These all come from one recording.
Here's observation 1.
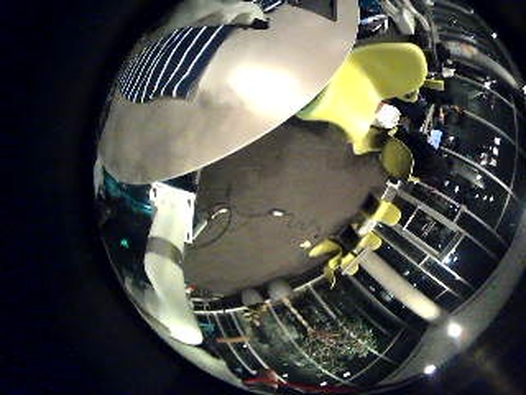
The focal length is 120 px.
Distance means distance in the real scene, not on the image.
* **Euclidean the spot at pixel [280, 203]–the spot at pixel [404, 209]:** 4.5 meters
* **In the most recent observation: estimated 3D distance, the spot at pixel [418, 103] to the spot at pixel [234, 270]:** 3.6 meters
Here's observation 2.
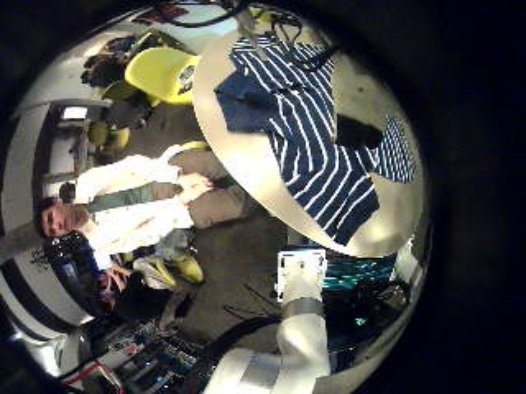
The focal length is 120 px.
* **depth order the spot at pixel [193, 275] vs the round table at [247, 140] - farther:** the spot at pixel [193, 275]
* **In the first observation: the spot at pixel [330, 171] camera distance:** 1.5 meters
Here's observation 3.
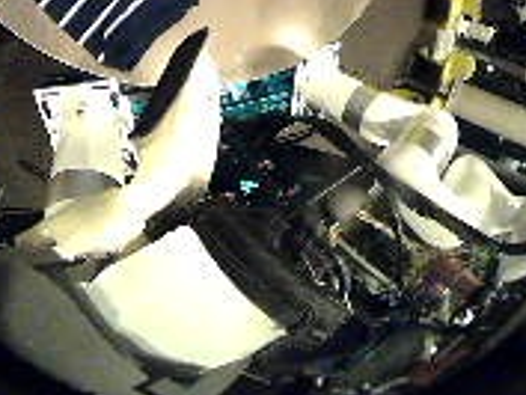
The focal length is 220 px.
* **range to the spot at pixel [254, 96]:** 0.4 meters
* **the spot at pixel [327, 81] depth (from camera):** 0.4 meters
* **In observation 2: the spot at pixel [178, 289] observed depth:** 1.1 meters
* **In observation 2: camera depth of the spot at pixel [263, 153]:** 0.2 meters
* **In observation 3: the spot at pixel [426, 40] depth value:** 2.3 meters
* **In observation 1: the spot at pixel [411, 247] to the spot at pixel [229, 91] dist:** 5.6 meters
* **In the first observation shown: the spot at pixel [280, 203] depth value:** 1.3 meters
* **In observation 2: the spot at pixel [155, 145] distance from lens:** 1.5 meters
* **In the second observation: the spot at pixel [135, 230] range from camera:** 0.6 meters
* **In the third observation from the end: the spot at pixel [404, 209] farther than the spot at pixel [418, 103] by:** 2.5 meters
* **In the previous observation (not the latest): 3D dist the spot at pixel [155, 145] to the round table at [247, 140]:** 1.8 meters
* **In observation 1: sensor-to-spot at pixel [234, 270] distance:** 1.3 meters
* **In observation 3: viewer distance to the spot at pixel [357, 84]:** 0.4 meters
